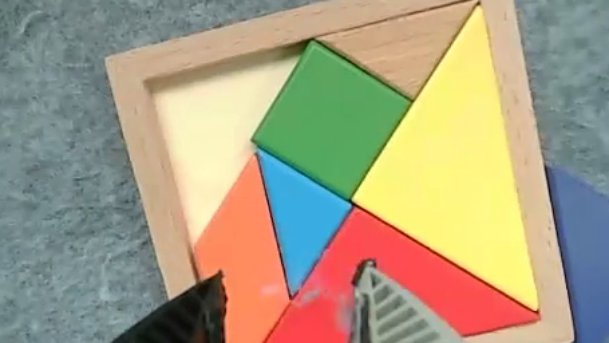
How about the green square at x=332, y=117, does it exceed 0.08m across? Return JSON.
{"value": false}
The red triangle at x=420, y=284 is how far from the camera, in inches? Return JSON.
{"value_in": 7.3}
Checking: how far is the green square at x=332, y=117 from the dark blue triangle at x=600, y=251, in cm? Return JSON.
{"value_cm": 9.1}
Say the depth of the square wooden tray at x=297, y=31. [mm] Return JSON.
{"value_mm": 177}
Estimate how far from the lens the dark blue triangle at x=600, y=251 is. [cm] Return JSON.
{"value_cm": 18.4}
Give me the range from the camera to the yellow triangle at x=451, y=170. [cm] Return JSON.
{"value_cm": 18.0}
